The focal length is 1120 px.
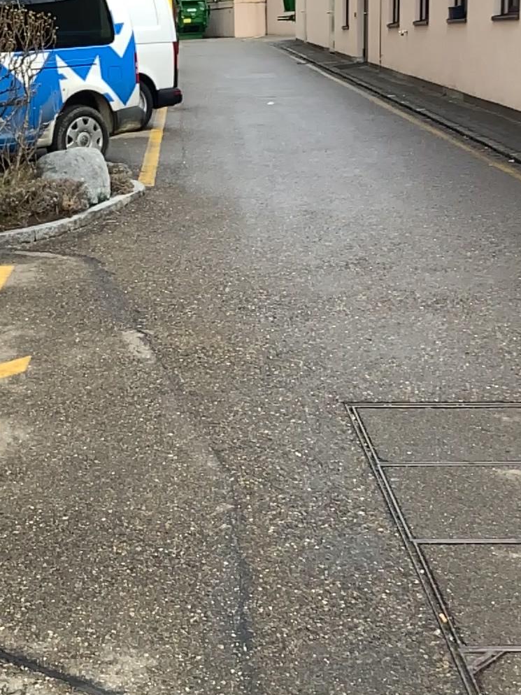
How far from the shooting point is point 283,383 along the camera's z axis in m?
4.61

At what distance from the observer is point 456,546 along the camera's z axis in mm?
3314

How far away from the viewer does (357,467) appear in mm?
3867

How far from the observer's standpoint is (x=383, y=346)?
5.07m

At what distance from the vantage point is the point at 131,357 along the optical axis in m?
4.92

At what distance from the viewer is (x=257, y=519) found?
11.3ft

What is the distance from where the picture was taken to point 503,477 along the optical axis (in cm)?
379

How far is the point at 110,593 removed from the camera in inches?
118
